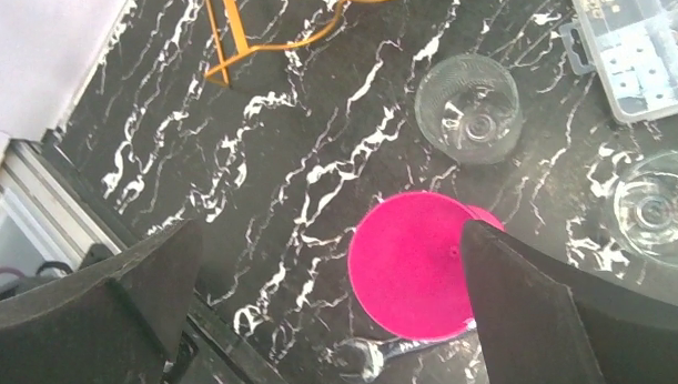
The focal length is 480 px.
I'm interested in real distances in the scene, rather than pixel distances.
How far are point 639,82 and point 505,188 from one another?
12.7 centimetres

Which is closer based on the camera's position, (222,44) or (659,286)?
(659,286)

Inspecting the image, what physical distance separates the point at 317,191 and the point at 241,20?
21.8 centimetres

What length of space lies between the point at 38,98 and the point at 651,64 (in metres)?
0.722

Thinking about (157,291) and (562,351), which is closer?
(562,351)

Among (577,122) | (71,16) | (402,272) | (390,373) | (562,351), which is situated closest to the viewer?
(562,351)

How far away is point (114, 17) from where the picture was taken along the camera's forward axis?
24.43 inches

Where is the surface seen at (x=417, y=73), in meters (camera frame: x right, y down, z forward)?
(0.074, -0.111, 0.447)

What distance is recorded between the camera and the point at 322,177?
480mm

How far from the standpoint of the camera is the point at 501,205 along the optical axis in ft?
1.352

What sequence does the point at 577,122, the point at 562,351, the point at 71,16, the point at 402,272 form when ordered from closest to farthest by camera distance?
the point at 562,351
the point at 402,272
the point at 577,122
the point at 71,16

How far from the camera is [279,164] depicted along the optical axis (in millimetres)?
501

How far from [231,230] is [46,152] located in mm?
335

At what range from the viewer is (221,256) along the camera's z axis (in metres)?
0.523

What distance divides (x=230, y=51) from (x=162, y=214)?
204mm

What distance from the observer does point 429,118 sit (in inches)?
13.86

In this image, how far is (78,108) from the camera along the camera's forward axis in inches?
24.81

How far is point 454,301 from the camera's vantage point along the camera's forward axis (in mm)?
275

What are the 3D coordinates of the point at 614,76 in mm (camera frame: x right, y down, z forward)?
(204, -86, 352)

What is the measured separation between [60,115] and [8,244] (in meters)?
0.195

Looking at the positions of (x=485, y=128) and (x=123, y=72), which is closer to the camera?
(x=485, y=128)

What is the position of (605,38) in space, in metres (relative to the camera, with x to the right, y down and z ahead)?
(0.200, -0.115, 0.354)

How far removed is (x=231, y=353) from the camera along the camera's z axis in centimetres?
51.7
